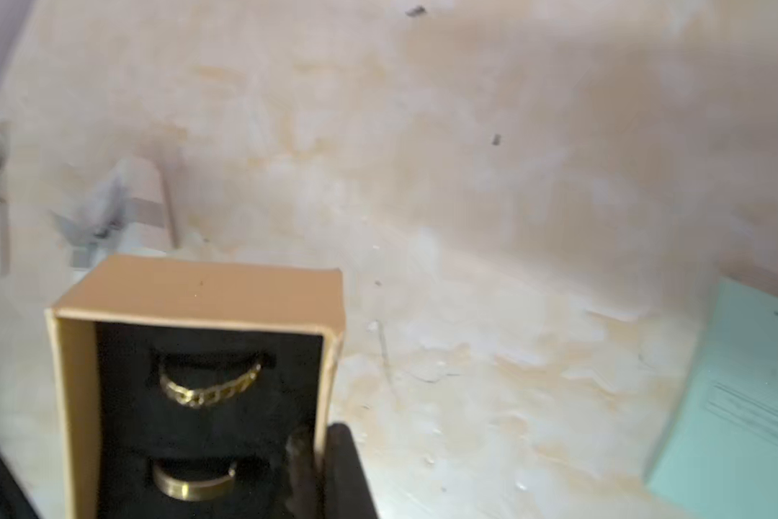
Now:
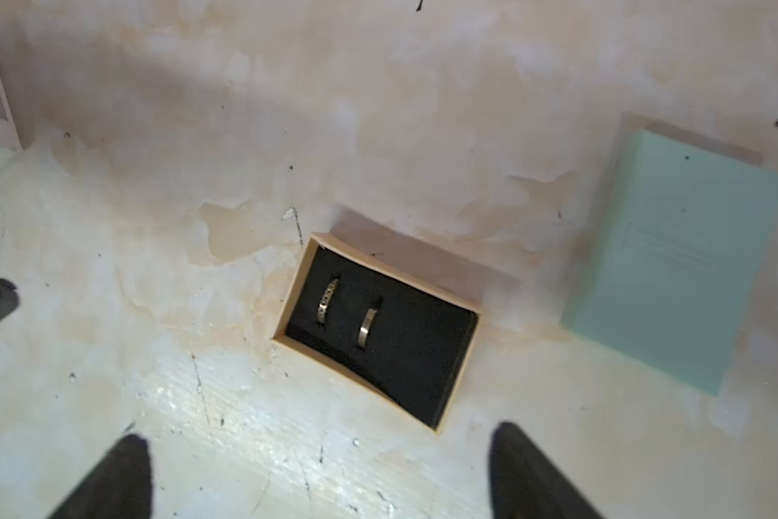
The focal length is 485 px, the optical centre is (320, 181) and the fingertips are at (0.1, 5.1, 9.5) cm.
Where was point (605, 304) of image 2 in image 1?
[690, 467]
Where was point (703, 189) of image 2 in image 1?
out of view
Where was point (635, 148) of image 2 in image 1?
[716, 297]
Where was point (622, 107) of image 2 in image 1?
[710, 249]
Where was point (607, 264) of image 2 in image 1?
[687, 424]
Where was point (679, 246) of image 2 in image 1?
[772, 414]
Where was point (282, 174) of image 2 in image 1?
[369, 288]
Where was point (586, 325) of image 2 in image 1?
[668, 485]
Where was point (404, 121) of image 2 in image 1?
[480, 248]
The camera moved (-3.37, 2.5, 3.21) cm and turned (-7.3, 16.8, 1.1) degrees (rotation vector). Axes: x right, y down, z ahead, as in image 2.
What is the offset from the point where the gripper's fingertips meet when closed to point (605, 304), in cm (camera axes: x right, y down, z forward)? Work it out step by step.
Same point in image 1: (690, 467)
Lens distortion: small
Corrected for the turn = (690, 467) rotated by (7.3, -16.8, -1.1) degrees = (492, 350)
Parallax in x = 492 - 605 = -113 px
Pixels from centre = 492 - 320 = 172 px
Depth = (focal length * move right - pixels from centre * move ahead) / parallax = (485 * (-3.37) - 172 * 3.21) / (-113) = (-1634.45 - 552.12) / (-113) = -2186.57 / (-113) = 19.4 cm
Right of the camera ≈ 11.5 cm
Down from the camera ≈ 4.6 cm
Offset = (right, down, depth) - fingertips = (11.5, 4.6, 19.4) - (0.1, 5.1, 9.5) = (11.4, -0.5, 9.9) cm
Between the fingers? no
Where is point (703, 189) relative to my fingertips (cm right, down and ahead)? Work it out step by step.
Same point in image 1: out of view, so can't triangulate
Estimated depth ≈ 18.3 cm
Right of the camera = (x - centre x) * depth / focal length = (703 - 320) * 18.3 / 485 = 14.5 cm
Down from the camera = (y - centre y) * depth / focal length = (189 - 181) * 18.3 / 485 = 0.3 cm
Offset = (right, down, depth) - fingertips = (14.5, 0.3, 18.3) - (0.1, 5.1, 9.5) = (14.4, -4.8, 8.8) cm
Between the fingers? no
